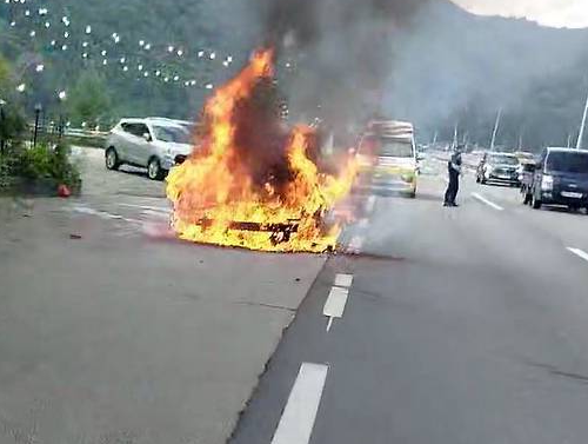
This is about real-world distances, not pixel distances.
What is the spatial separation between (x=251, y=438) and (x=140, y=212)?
11.8 meters

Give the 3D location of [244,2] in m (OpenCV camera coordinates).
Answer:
(-0.81, -3.53, 14.57)

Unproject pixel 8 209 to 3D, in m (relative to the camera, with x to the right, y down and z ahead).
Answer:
(-4.48, -0.20, 14.15)

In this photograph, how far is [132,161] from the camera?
1093 inches

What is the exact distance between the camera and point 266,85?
1297 cm

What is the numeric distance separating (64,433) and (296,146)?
833cm

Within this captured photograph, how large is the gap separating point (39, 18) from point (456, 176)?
38271 millimetres

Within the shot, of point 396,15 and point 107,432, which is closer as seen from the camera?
point 107,432

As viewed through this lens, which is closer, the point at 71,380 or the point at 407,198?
the point at 71,380

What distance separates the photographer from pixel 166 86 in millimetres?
42322

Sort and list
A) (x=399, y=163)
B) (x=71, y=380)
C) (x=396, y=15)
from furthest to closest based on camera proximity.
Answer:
(x=399, y=163) > (x=396, y=15) > (x=71, y=380)

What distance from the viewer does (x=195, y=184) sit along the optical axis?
40.4 ft

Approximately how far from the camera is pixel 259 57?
1362 cm

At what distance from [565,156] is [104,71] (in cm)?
3675

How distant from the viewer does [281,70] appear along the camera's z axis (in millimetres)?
13496

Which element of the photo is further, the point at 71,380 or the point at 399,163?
the point at 399,163

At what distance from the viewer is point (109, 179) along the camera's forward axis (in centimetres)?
2447

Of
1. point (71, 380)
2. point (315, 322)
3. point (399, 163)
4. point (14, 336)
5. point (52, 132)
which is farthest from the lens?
point (399, 163)

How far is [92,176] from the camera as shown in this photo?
2485 cm

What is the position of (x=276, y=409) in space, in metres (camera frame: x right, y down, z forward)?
(-0.09, 1.03, 4.90)

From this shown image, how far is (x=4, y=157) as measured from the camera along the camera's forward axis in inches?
613

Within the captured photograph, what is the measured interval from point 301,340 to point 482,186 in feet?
112

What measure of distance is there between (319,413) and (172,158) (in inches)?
860
